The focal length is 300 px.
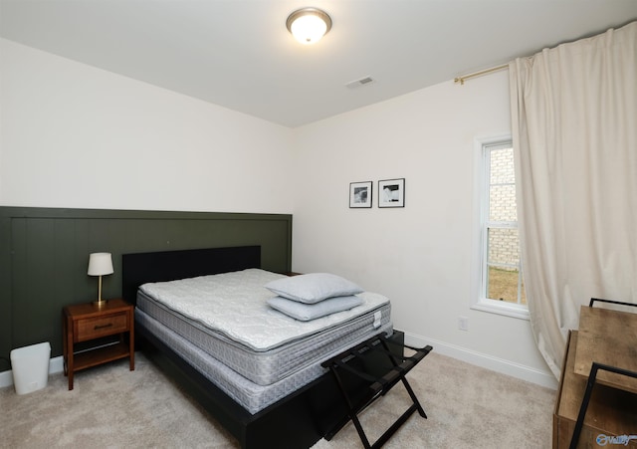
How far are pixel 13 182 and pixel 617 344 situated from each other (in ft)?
13.1

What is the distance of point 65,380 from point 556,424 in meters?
3.24

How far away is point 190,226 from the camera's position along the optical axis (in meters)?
3.41

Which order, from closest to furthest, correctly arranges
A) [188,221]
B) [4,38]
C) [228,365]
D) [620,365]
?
[620,365], [228,365], [4,38], [188,221]

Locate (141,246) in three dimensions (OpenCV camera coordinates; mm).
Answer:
(-1800, 223, 3051)

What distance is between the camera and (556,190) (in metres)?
2.29

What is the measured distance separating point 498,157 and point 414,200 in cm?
84

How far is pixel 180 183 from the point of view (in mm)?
3328

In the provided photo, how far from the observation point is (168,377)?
245 cm

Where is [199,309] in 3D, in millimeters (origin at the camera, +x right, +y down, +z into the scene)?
(-866, 616, 2180)

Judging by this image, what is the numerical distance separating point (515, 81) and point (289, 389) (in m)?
2.86

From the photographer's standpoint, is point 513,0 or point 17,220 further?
point 17,220

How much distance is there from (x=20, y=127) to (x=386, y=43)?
2.98 meters

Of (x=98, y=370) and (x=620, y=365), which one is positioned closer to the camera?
(x=620, y=365)

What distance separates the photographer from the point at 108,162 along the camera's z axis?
9.30ft

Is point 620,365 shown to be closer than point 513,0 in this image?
Yes

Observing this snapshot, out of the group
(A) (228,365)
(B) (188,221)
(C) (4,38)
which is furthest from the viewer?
(B) (188,221)

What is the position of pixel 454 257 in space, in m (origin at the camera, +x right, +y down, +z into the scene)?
(1.32, 0.32, 2.90)

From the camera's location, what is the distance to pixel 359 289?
2.38m

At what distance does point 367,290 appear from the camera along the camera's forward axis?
3553mm

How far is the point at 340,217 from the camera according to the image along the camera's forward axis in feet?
12.7

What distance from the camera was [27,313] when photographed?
8.02 ft

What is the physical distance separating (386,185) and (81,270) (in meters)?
3.10
